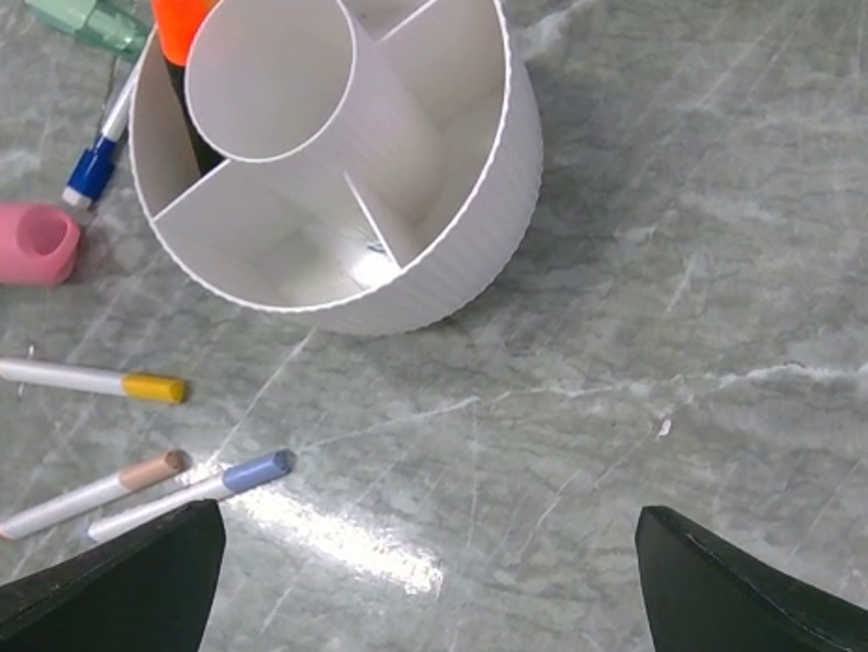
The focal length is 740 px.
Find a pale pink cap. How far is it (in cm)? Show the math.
Position in the image: (23, 241)
Edges: (26, 202), (26, 284)
Size in pixels = 284 − 202 = 82 px
Real size ≈ 4.1 cm
Distance from the camera = focal length × real size ÷ size in pixels = 740 × 4.1 ÷ 82 = 37.0 cm
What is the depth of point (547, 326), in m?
0.33
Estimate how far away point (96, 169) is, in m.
0.39
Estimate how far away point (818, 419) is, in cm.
29.2
